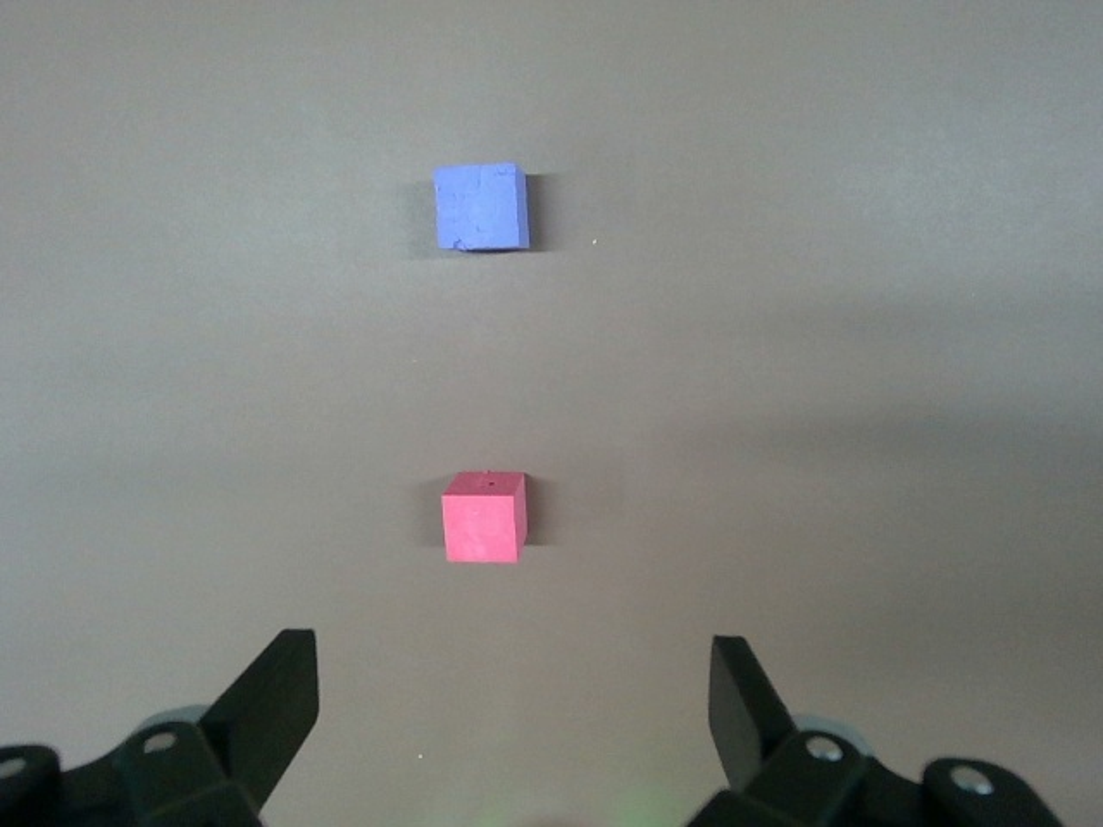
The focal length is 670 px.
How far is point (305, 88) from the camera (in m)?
0.532
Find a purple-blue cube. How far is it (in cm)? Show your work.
Pixel: (479, 198)
Endpoints: (436, 210), (525, 205)
Apparent span = sqrt((525 - 436)^2 + (210 - 205)^2) = 89 px
Real span ≈ 6.6 cm
Depth = focal length * real span / apparent span = 670 * 6.6 / 89 = 49.7 cm
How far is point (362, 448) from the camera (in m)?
0.600
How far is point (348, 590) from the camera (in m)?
0.635
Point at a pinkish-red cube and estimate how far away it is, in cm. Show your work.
Pixel: (485, 500)
Endpoints: (484, 472), (484, 562)
Apparent span = 562 - 472 = 90 px
Real span ≈ 7.6 cm
Depth = focal length * real span / apparent span = 670 * 7.6 / 90 = 56.6 cm
